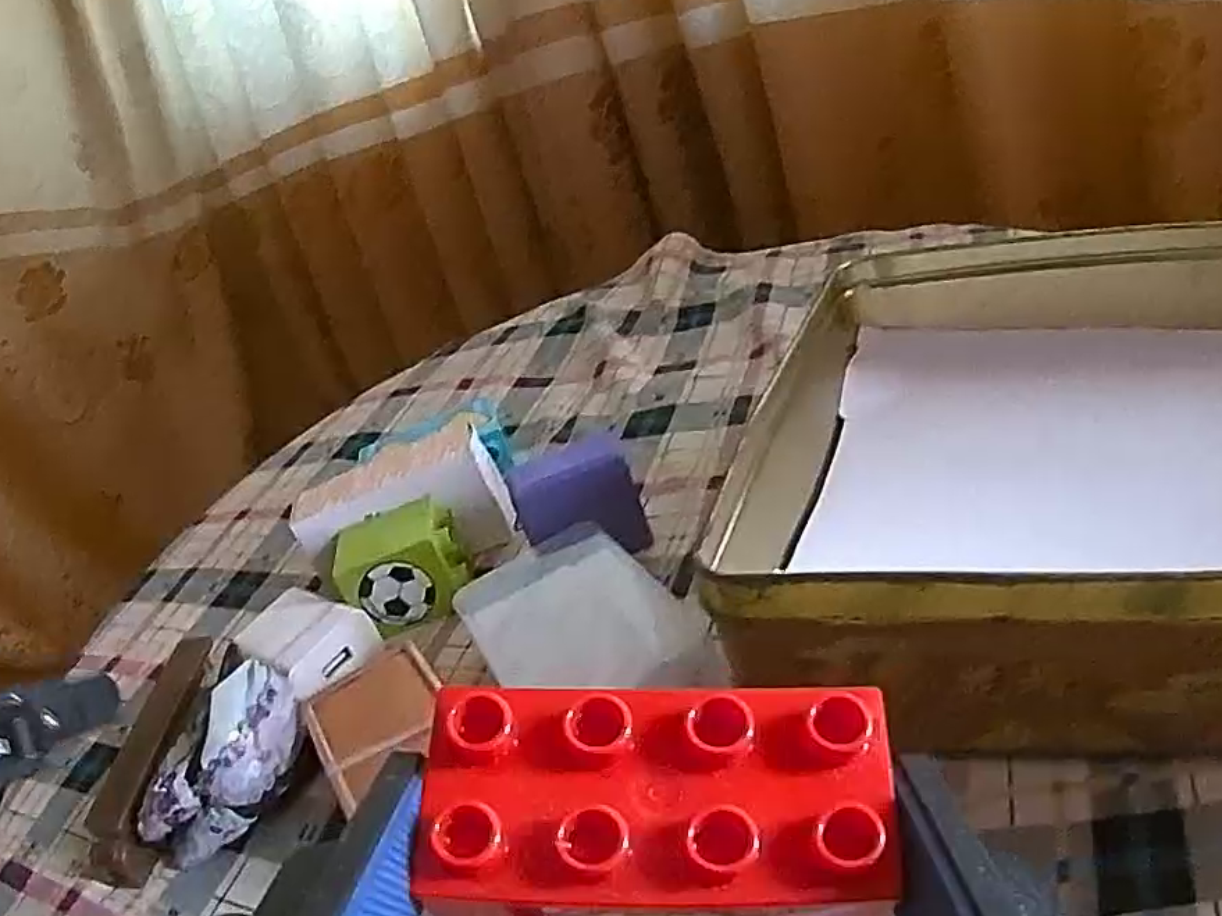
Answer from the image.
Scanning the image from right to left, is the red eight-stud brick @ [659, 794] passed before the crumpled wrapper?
yes

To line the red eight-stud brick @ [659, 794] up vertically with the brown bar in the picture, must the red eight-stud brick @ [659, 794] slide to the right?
no

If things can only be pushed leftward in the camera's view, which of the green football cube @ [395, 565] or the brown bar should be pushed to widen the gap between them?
the brown bar

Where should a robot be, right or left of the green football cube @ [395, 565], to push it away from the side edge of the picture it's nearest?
left

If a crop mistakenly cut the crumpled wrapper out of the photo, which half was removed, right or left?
left

